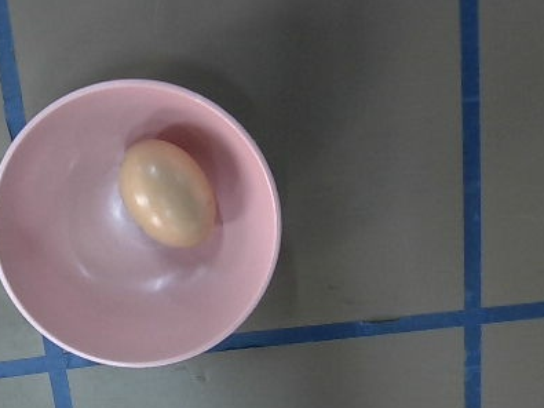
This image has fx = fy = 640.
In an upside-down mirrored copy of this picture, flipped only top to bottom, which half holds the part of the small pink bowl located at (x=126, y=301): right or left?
left
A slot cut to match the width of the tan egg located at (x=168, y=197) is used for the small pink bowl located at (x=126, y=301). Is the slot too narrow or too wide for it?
too narrow
